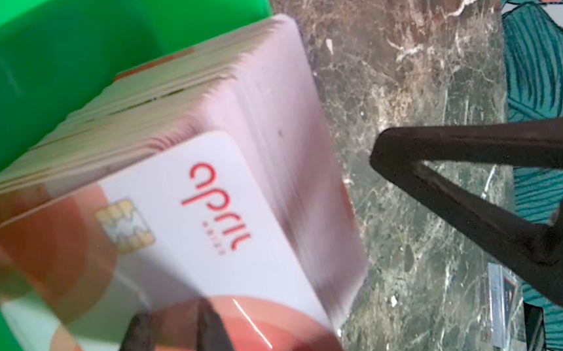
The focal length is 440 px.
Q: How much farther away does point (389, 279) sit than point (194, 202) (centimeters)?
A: 21.0 centimeters
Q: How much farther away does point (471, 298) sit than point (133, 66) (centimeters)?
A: 28.8 centimeters
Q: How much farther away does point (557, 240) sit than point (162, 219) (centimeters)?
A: 8.6 centimeters
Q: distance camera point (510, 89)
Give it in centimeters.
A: 60.2 centimeters
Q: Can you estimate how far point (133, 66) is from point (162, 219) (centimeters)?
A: 6.5 centimeters
